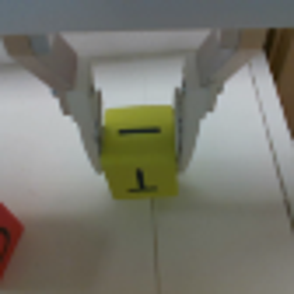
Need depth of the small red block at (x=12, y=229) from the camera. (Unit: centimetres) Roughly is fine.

about 19 cm

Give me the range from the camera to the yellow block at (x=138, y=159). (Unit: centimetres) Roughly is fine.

about 17 cm

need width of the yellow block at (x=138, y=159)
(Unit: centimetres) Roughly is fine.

about 3 cm

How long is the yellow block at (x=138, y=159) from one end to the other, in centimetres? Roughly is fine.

about 5 cm

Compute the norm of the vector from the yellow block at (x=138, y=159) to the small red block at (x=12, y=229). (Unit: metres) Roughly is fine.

about 0.08 m

